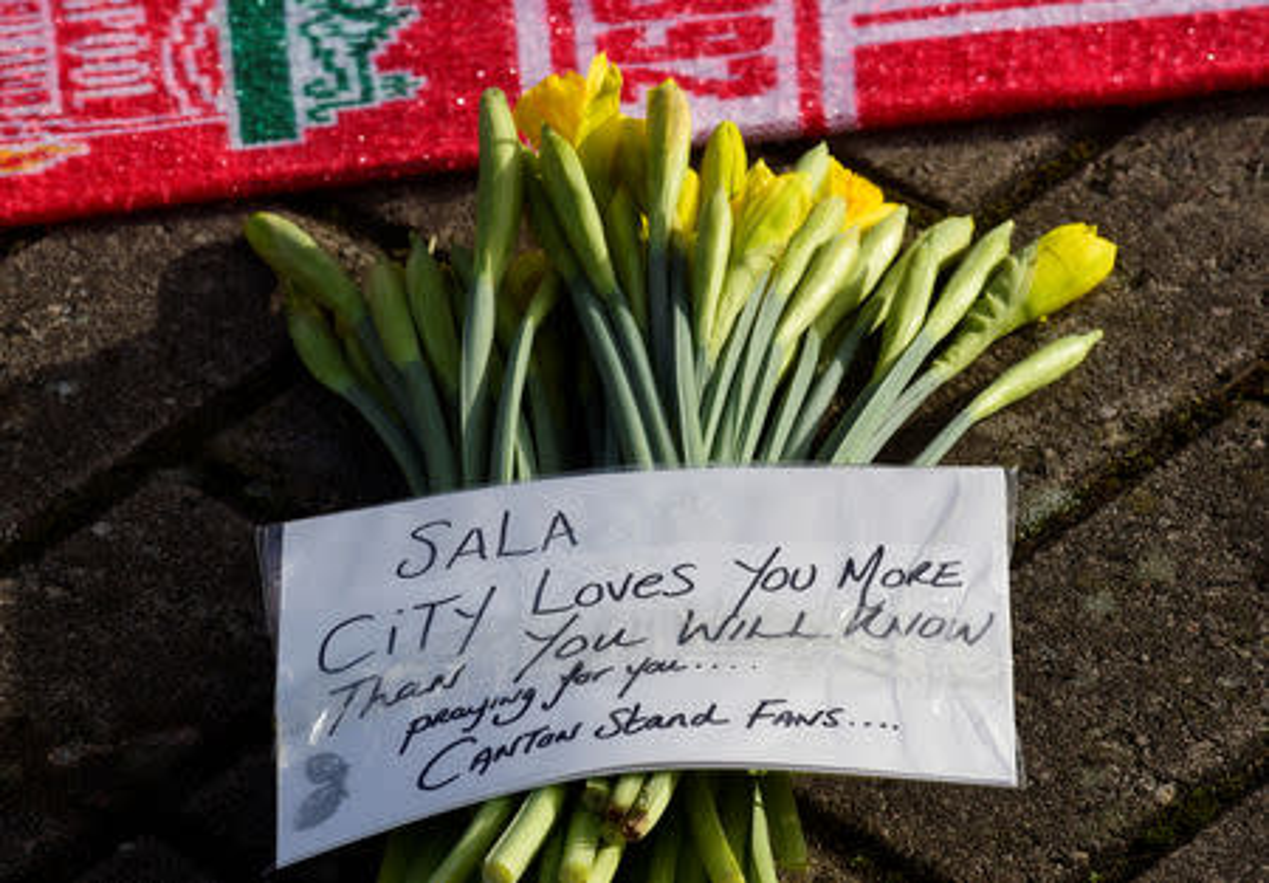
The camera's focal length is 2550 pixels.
What's your best estimate of how long the handwritten note is?
About 194 mm.
So how far is the green stem at column 686, row 368 from the yellow daffodil flower at column 571, row 102?
They're about 94 mm apart.
To grasp the flower bud at column 497, row 187, what opening width is needed?
I'd say 13 mm.
